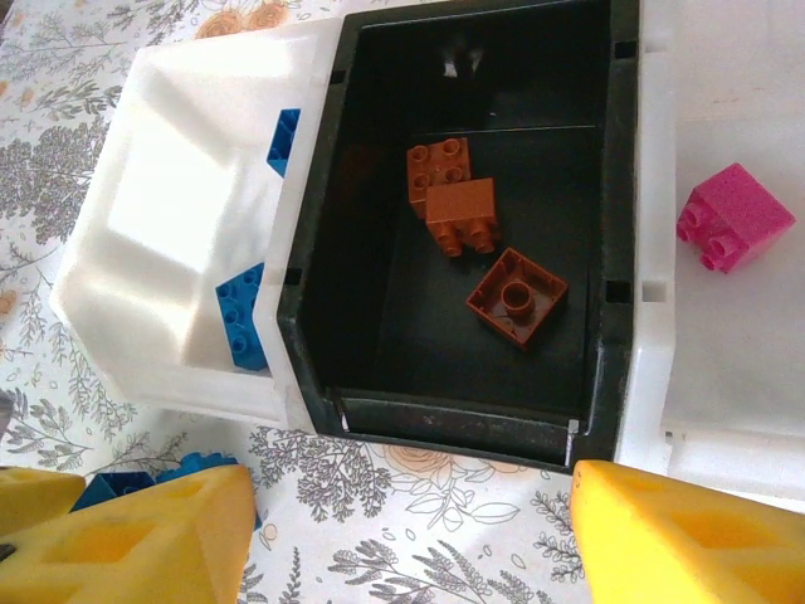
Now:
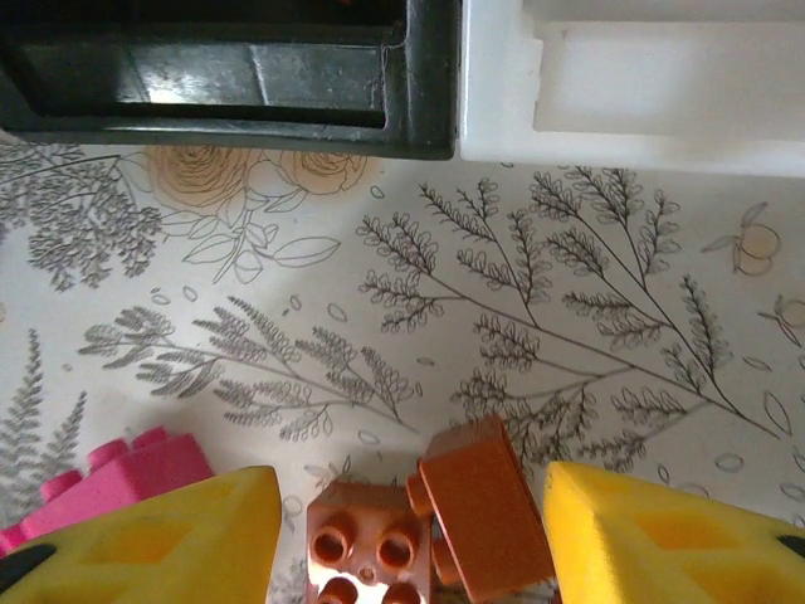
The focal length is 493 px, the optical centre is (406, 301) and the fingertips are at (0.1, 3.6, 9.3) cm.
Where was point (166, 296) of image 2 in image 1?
[393, 534]
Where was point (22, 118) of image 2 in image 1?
[330, 429]
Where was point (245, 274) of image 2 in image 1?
[451, 525]
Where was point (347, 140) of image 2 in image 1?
[541, 468]
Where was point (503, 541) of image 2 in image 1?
out of view
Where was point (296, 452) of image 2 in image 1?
out of view
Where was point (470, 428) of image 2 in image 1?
out of view
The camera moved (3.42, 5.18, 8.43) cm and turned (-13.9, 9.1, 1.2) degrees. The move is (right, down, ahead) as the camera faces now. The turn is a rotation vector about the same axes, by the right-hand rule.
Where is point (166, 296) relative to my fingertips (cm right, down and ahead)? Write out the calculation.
Same point in image 1: (393, 534)
Lens distortion: small
Without the rotation = (393, 534) rotated by (13.9, -9.1, -1.2) degrees = (321, 404)
Shift in x = 321 - 166 = 155 px
Pixels from centre = 321 - 406 = -85 px
Depth = (focal length * move right - pixels from centre * move ahead) / shift = (493 * 3.42 - (-85) * 8.43) / 155 = (1686.06 - (-716.55)) / 155 = 2402.61 / 155 = 15.5 cm
Right of the camera = (x - centre x) * depth / focal length = (166 - 406) * 15.5 / 493 = -7.5 cm
Down from the camera = (y - centre y) * depth / focal length = (296 - 301) * 15.5 / 493 = -0.2 cm
From the fingertips = (right, down, depth) - fingertips = (-7.5, -0.2, 15.5) - (0.1, 3.6, 9.3) = (-7.6, -3.8, 6.2) cm
Between the fingers? no
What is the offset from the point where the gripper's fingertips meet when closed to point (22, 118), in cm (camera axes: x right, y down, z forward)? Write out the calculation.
Same point in image 1: (330, 429)
Lens distortion: small
Without the rotation = (330, 429) rotated by (13.9, -9.1, -1.2) degrees = (252, 311)
Shift in x = 252 - 22 = 230 px
Pixels from centre = 252 - 406 = -154 px
Depth = (focal length * move right - pixels from centre * move ahead) / shift = (493 * 3.42 - (-154) * 8.43) / 230 = (1686.06 - (-1298.22)) / 230 = 2984.28 / 230 = 13.0 cm
Right of the camera ≈ -10.3 cm
Down from the camera ≈ -4.9 cm
From the fingertips = (right, down, depth) - fingertips = (-10.3, -4.9, 13.0) - (0.1, 3.6, 9.3) = (-10.4, -8.5, 3.7) cm
Between the fingers? no
